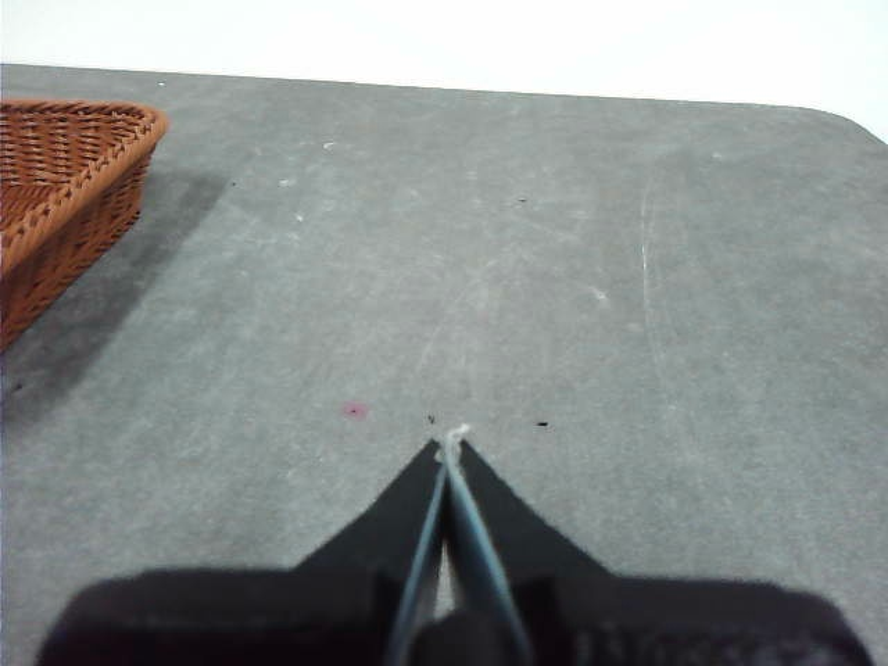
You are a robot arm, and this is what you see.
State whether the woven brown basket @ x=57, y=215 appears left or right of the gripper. Left
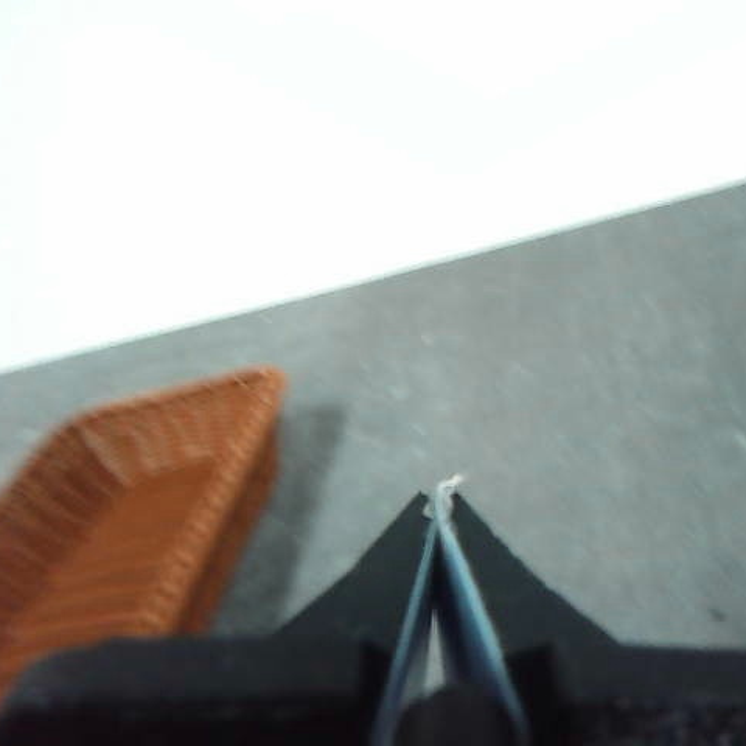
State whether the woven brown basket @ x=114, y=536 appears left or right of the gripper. Left
